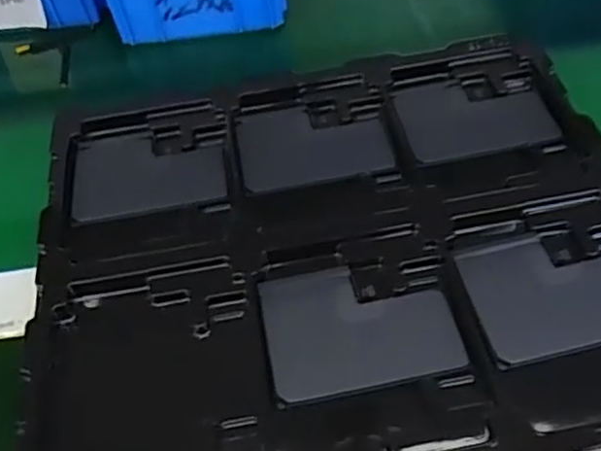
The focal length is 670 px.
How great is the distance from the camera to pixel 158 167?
0.415 metres

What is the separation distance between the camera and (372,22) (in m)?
0.501

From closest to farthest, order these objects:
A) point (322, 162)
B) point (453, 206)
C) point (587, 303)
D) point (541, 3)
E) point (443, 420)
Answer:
point (443, 420)
point (587, 303)
point (453, 206)
point (322, 162)
point (541, 3)

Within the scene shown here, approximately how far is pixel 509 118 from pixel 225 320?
0.709 ft

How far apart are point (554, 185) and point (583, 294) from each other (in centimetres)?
7.0

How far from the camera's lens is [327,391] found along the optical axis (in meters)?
0.310

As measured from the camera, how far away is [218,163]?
41.1 cm

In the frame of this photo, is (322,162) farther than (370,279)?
Yes

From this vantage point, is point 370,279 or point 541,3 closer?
point 370,279

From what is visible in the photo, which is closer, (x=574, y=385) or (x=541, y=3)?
(x=574, y=385)

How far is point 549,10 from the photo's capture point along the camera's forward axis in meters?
0.570

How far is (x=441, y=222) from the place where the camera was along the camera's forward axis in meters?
0.357

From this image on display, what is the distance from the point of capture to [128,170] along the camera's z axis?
1.361 ft

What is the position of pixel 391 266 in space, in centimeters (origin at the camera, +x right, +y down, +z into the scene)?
(4.8, 2.1, 34.9)

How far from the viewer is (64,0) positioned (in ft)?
1.690

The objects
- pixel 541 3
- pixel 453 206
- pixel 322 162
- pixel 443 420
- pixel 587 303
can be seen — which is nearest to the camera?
pixel 443 420

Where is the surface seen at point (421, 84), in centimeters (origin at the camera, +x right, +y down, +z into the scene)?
(8.0, -9.3, 43.8)

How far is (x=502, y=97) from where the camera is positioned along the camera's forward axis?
42.6 centimetres

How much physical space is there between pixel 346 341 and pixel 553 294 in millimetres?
106

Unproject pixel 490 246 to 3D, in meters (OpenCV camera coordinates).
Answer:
(0.100, 0.011, 0.349)

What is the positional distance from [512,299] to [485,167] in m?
0.089

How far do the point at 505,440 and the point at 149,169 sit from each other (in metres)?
0.256

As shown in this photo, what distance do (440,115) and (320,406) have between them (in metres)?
0.205
